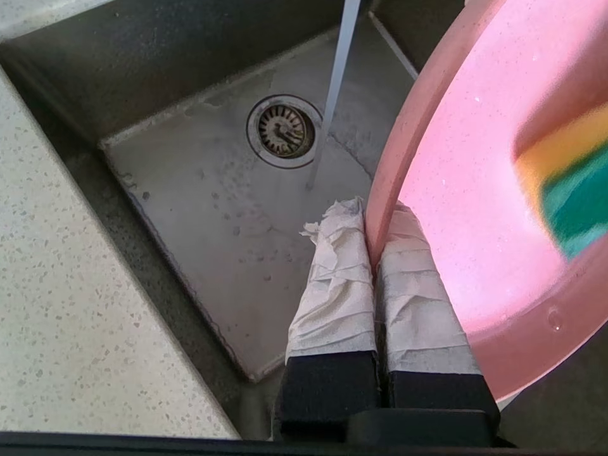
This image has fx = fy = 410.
**Next: pixel (x=82, y=321) or the drain strainer at (x=283, y=129), which is closer to the camera?**
It's pixel (x=82, y=321).

**Pixel (x=6, y=196) to pixel (x=144, y=55), how far?**
It comes to 230 mm.

**Please report the distance between the lens and pixel (x=522, y=167).**
Estimated at 160 mm.

**How far is the sink at (x=204, y=209) from me, looking through this camera?**
Depth: 540 mm.

